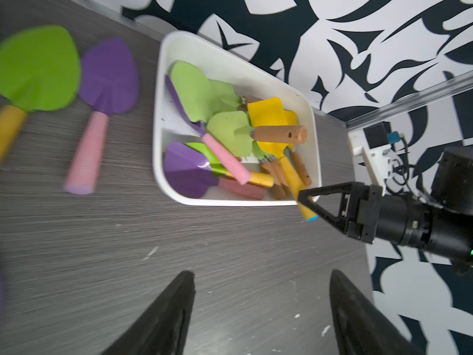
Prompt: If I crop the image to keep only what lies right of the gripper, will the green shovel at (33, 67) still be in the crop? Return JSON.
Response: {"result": "no"}

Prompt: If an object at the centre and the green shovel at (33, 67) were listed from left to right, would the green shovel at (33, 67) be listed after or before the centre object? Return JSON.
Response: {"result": "before"}

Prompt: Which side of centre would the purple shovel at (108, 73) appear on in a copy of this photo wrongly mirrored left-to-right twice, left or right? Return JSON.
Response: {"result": "left"}

